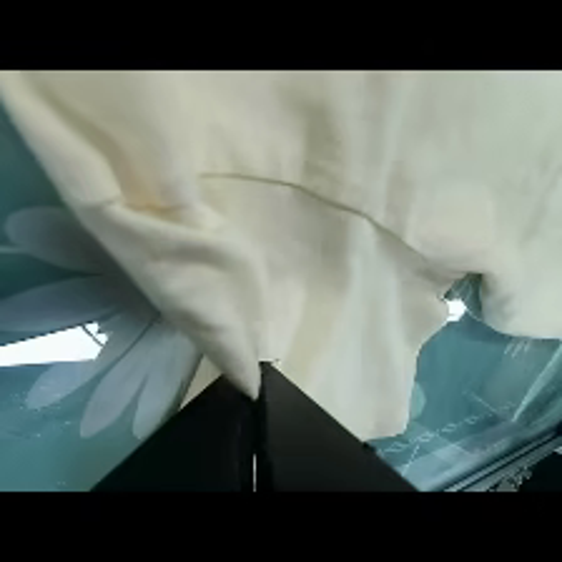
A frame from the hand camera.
is the surface at (76, 274) more distant from the lens than the surface at (81, 470) nope
Tell me the distance between the surface at (81, 470) and the surface at (33, 264). No need to be exact. about 7cm
Report the point-to-point distance between the surface at (66, 387) and the surface at (76, 274). No need to be exact. about 3cm
Which object lies further away from the lens, the surface at (66, 387) or the surface at (26, 191)? the surface at (66, 387)
How far would I have to move to get from the surface at (26, 191) to the surface at (33, 415) in a straight line? No need to be exact. about 6cm
Which is further off, the surface at (33, 264) or the surface at (33, 415)? the surface at (33, 415)
